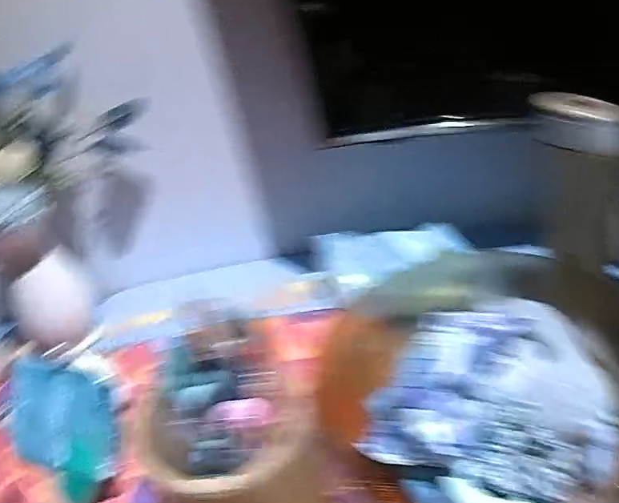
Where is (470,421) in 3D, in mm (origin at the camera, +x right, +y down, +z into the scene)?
(101, 98, 279)

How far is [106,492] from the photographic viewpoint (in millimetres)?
335

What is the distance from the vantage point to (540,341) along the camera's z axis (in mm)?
348

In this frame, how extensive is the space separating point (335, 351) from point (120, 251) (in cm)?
38.5

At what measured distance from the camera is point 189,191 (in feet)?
1.92

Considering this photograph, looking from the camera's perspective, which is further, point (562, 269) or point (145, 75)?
point (145, 75)

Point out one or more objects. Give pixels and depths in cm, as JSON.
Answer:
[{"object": "white pot", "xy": [53, 296], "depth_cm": 48.8}, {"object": "blurry blue-flowered plant", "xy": [21, 144], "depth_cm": 44.8}]

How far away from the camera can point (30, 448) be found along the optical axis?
371mm

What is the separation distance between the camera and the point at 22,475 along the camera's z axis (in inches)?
14.38

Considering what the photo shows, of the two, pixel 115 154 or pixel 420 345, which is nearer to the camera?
pixel 420 345

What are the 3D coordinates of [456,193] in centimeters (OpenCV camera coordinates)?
(17.7, -7.7, 58.5)

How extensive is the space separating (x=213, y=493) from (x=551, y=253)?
356 mm

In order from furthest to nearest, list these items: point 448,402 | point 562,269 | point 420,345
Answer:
point 562,269 → point 420,345 → point 448,402

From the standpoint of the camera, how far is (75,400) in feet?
1.21

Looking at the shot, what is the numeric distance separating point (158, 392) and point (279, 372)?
0.242 feet

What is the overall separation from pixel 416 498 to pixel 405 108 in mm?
322

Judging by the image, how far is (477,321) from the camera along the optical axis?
316mm

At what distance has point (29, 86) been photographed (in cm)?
48.8
